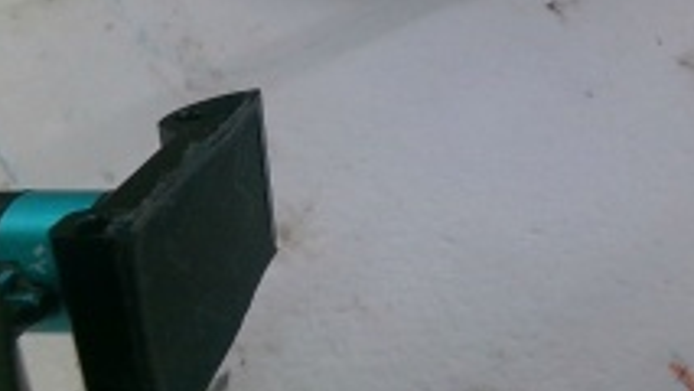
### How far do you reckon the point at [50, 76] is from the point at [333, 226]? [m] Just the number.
0.109

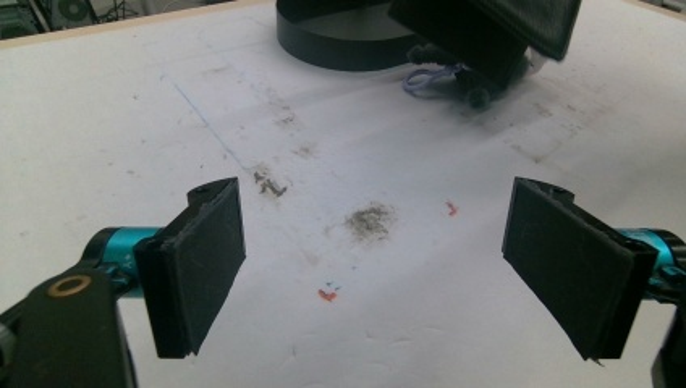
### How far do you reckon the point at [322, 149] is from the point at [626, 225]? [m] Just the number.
0.205

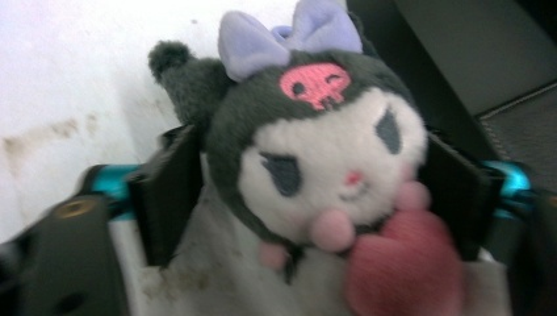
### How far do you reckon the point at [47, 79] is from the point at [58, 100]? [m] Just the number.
0.011

